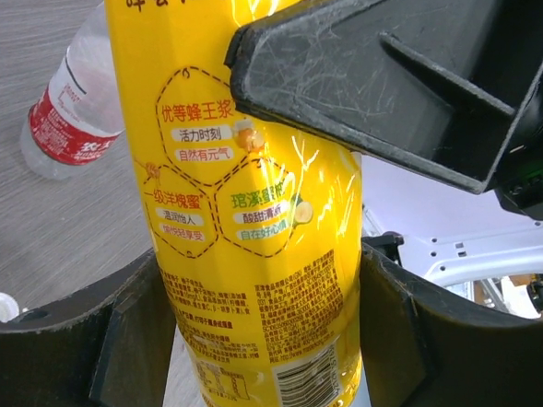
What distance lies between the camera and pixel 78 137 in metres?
0.269

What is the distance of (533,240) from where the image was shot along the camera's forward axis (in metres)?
0.372

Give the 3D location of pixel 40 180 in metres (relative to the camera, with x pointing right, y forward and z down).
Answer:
(-0.203, 0.317, -0.020)

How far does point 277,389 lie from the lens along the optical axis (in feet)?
0.338

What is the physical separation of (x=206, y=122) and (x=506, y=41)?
0.283ft

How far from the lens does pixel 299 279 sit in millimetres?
92

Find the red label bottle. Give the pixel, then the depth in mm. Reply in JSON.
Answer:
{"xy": [71, 118], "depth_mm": 256}

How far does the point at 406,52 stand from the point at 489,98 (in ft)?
0.098

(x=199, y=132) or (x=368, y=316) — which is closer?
(x=199, y=132)

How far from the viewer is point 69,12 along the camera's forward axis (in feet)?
1.361

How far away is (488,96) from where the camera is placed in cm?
9.3

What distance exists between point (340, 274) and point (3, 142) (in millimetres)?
330

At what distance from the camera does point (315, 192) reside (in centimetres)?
8.8

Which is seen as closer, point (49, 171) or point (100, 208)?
point (49, 171)

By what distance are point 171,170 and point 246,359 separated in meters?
0.055

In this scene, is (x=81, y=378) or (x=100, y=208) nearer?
(x=81, y=378)

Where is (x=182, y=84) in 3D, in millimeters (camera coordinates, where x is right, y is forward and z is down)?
(-18, 74, -24)

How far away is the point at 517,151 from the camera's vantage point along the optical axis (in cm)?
20.8
